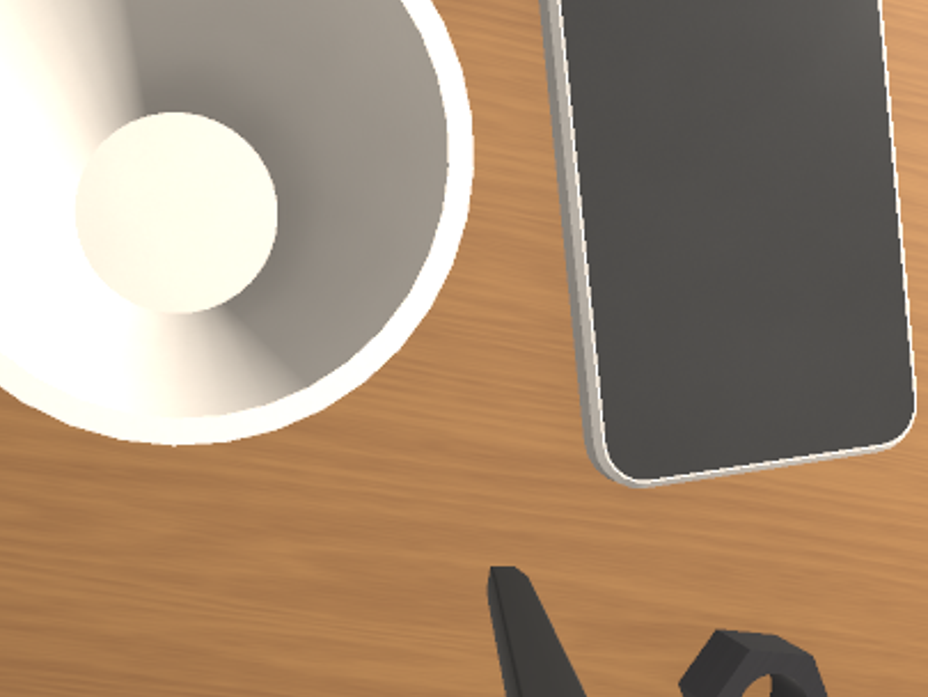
* **TCP lateral offset to the nut:** 11.2 centimeters right
* **fingertip distance (the cup):** 10.7 centimeters
* **TCP proximity winner the phone vs the surface at (599, 363):** the surface at (599, 363)
* **camera-to-nut distance:** 21.1 centimeters
